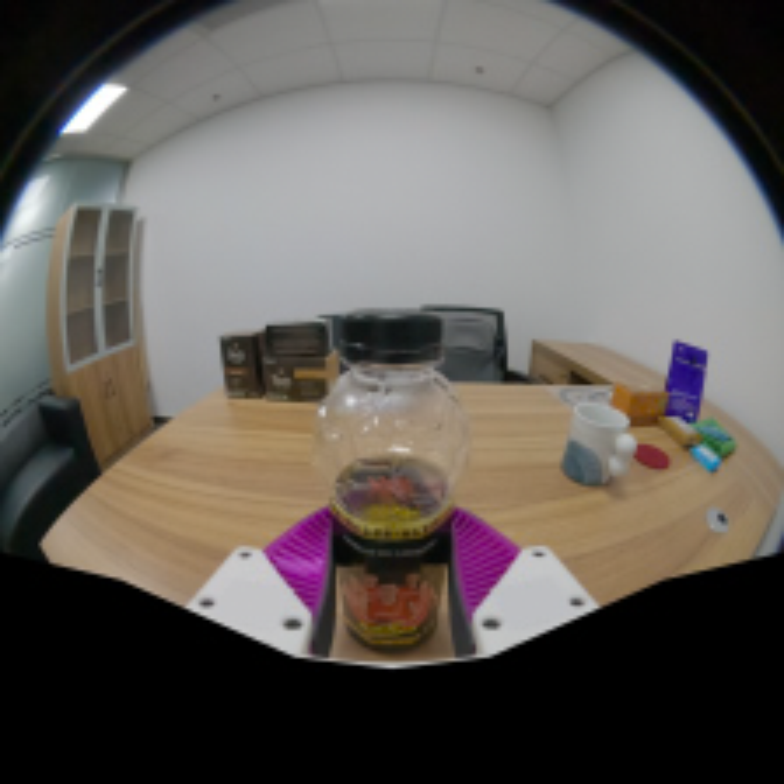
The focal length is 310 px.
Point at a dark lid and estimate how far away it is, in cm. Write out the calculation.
Location: (390, 337)
Edges: (391, 361), (394, 312)
Size in the image = sqrt((394 - 391)^2 + (361 - 312)^2) = 49 px
Real size ≈ 1.6 cm
Distance = focal length * real size / size in the image = 310 * 1.6 / 49 = 10.1 cm
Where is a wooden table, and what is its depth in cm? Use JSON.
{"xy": [211, 474], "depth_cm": 37.0}
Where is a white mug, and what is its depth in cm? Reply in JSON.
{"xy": [593, 439], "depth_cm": 32.8}
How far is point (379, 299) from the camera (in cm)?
175.2
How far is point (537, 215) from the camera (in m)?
1.559
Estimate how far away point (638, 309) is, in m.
1.085
